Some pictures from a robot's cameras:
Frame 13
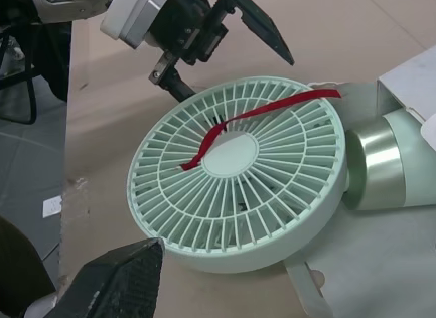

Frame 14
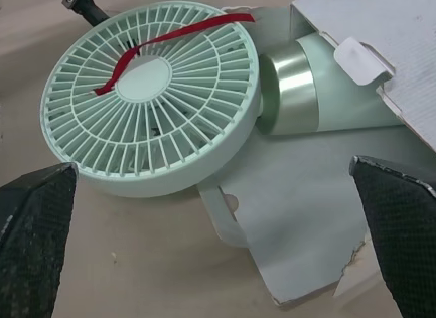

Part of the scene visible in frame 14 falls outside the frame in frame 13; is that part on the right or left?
right

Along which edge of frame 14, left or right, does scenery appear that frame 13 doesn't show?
right

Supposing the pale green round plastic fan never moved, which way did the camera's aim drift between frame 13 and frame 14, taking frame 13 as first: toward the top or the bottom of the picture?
the bottom

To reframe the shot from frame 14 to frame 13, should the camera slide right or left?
left

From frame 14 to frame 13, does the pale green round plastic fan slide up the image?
no

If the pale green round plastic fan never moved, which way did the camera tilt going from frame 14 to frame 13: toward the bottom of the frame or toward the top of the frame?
toward the top of the frame

